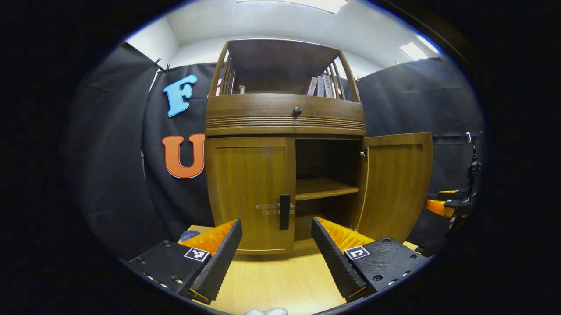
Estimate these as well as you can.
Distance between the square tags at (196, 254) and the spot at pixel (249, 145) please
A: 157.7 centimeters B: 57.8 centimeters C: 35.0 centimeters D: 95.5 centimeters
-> C
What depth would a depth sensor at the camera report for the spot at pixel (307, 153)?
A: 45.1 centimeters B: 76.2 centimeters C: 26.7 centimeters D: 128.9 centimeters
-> B
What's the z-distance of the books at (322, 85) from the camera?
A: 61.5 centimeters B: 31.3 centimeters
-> A
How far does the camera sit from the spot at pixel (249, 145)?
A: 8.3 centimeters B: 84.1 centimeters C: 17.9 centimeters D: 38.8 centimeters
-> D
